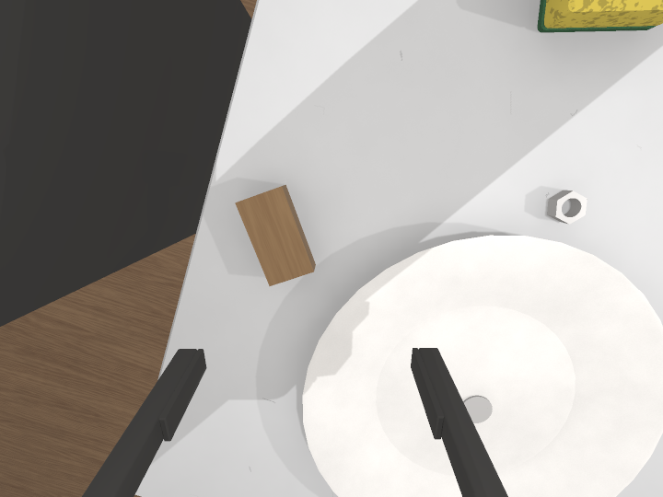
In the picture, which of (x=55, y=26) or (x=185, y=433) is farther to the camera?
(x=55, y=26)

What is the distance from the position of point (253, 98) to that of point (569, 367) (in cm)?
30.3

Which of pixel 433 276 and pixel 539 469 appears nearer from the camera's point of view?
pixel 433 276

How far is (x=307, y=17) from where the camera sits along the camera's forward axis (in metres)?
0.209

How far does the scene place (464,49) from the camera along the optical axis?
0.695 ft

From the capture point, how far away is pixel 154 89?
593 millimetres

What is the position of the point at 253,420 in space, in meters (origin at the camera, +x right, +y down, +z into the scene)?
(-0.065, 0.143, 0.281)

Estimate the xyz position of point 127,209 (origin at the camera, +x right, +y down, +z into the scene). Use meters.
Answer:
(-0.385, -0.074, 0.639)

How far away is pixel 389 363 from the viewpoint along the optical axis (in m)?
0.261

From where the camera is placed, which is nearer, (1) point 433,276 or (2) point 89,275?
(1) point 433,276

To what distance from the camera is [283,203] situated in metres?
0.219

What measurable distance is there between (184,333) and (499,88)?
28.3 cm

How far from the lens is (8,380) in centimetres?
133.6

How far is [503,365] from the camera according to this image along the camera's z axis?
25.9 centimetres

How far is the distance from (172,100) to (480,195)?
64.8cm

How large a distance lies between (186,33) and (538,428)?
786 mm

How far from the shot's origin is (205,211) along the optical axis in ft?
0.787

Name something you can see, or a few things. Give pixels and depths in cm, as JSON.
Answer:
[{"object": "plate", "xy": [501, 346], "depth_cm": 25.6}, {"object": "block", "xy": [276, 235], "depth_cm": 22.4}, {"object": "nut", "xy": [575, 208], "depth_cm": 22.9}, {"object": "coin", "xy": [478, 408], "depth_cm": 26.6}]
